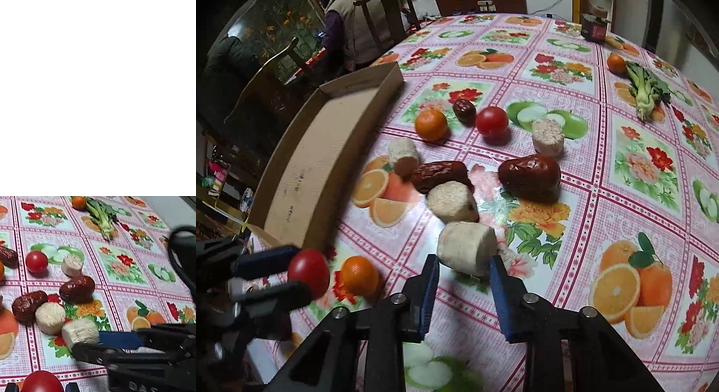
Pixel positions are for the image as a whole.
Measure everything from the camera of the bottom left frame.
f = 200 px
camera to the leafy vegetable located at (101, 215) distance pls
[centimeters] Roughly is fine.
It's roughly 43 cm from the lens.
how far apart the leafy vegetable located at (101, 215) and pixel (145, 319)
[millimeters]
They're about 243 mm apart.
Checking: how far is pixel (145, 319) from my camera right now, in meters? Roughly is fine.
Around 0.32 m.
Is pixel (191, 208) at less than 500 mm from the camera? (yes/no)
No
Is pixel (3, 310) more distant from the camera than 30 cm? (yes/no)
No
